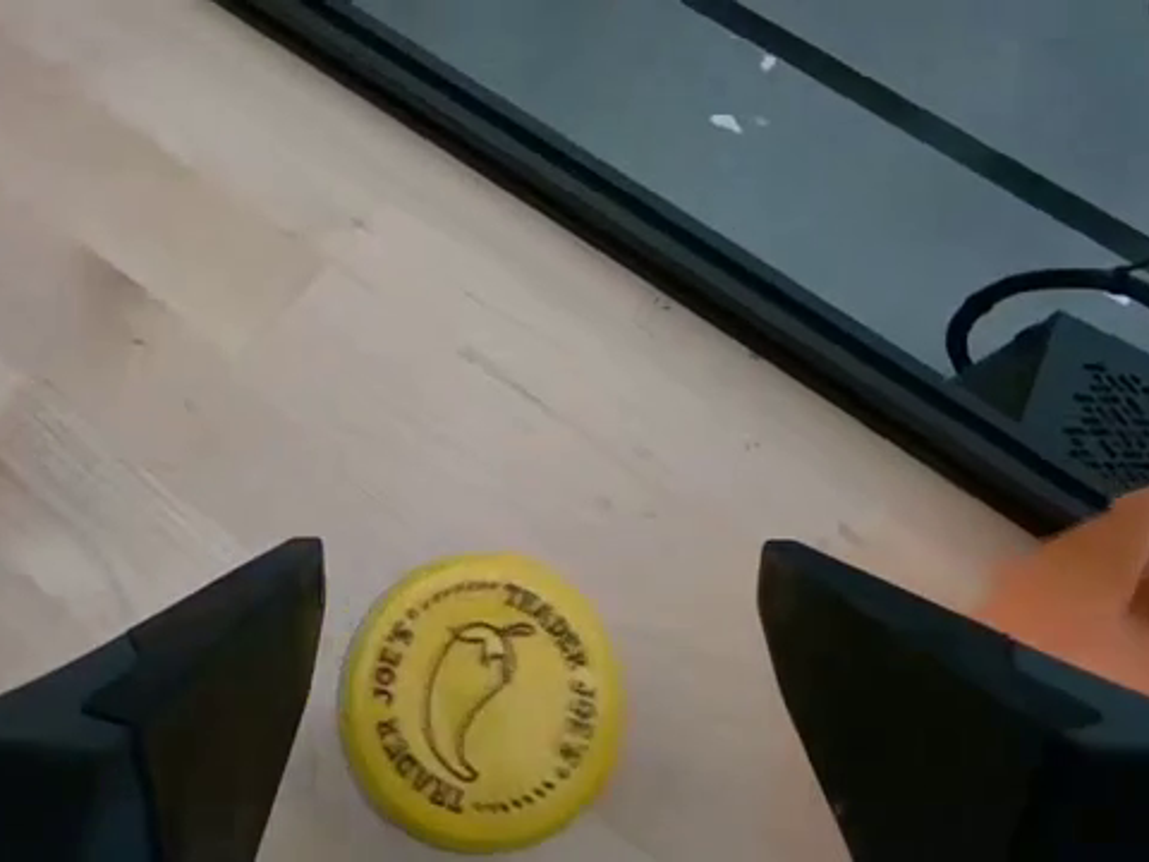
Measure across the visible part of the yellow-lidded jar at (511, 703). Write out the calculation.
Physical size ~ 4.8 cm
Endpoints: (338, 703), (623, 703)
Size in pixels = 623 - 338 = 285 px
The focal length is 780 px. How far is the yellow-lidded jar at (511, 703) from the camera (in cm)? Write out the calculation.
Distance from the camera = focal length * physical size / size in pixels = 780 * 4.8 / 285 = 13.1 cm
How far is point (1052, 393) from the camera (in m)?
0.588
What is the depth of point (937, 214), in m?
1.339
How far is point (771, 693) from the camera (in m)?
0.236
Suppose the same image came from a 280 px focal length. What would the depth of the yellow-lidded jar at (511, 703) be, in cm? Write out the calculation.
Distance from the camera = focal length * physical size / size in pixels = 280 * 4.8 / 285 = 4.7 cm
